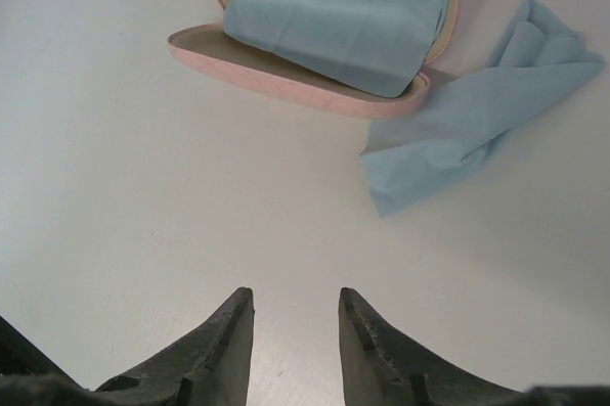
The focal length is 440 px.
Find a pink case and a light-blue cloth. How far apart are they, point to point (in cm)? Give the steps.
Pink case: at (205, 48), depth ≈ 26.0 cm
Light-blue cloth: at (431, 147), depth ≈ 22.6 cm
Gap in the image plane ≈ 14.1 cm
Depth gap = 26.0 - 22.6 = 3.4 cm
Straight-line distance = sqrt(gap in the image plane^2 + depth gap^2) = sqrt(14.1^2 + 3.4^2) = 14.5 cm
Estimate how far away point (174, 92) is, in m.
0.32
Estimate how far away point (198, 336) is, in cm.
10.0
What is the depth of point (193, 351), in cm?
9.2
